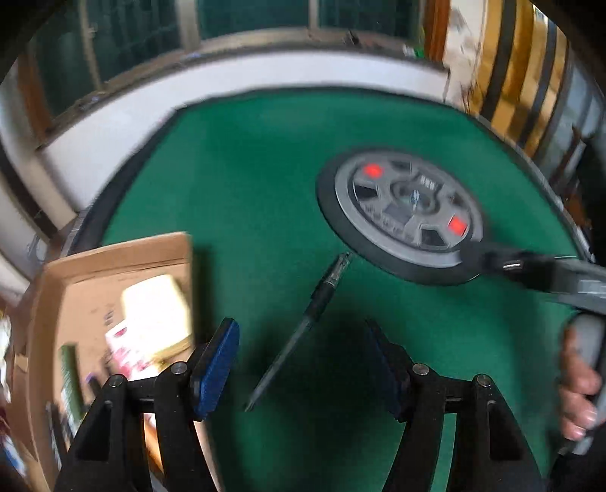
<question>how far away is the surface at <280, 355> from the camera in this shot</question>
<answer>around 6.2 inches</answer>
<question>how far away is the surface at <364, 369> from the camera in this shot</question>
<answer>around 5.9 inches</answer>
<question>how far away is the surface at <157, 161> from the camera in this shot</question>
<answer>around 12.5 inches</answer>
